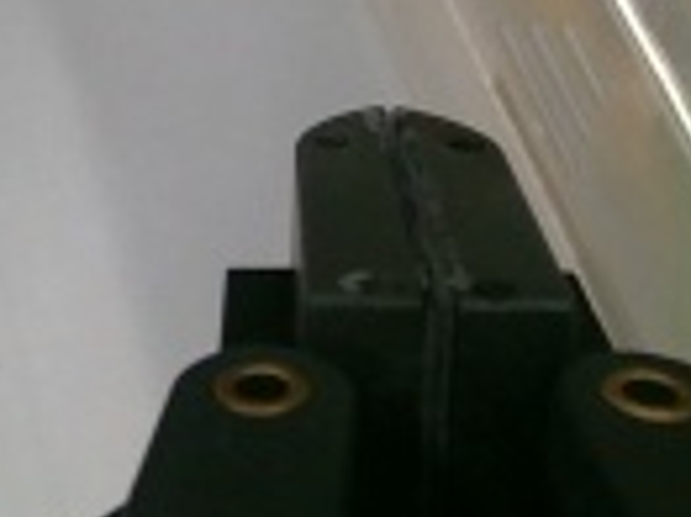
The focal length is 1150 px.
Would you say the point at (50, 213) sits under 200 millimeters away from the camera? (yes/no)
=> No
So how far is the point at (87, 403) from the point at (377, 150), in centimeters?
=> 17.0
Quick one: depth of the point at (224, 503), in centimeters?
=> 6.7
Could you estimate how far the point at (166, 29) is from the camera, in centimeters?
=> 30.7
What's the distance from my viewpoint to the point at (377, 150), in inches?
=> 4.8
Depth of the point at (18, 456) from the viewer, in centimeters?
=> 26.8
